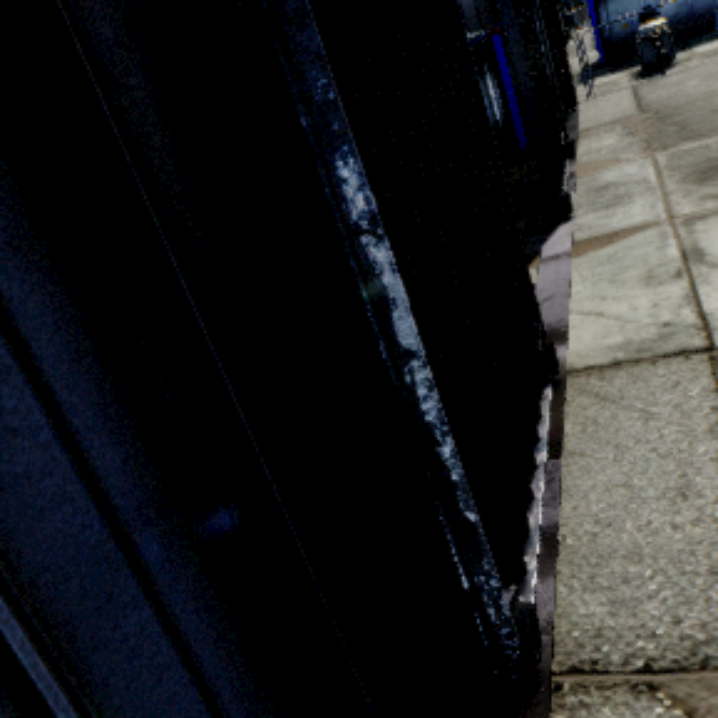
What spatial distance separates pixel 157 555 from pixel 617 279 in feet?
32.2

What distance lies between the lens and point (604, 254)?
1211 centimetres

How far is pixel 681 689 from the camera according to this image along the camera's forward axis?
194 inches

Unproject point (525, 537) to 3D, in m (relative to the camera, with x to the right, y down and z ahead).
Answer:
(1.32, 1.46, 6.49)

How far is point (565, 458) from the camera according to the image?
7.60 meters

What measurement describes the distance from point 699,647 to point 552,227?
32.0ft

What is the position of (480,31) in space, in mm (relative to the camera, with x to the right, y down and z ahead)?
(3034, -8354, 21037)

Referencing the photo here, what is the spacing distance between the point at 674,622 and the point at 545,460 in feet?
7.36

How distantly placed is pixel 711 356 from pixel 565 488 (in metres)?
2.47

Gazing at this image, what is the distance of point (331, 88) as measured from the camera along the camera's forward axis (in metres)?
3.89

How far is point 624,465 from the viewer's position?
7195 mm

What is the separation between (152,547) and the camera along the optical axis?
7.51 feet

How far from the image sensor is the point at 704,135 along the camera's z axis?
1619cm

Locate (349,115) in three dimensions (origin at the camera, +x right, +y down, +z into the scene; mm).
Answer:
(-70, -1302, 4353)

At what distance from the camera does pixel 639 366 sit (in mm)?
8734

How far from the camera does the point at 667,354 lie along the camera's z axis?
28.8ft
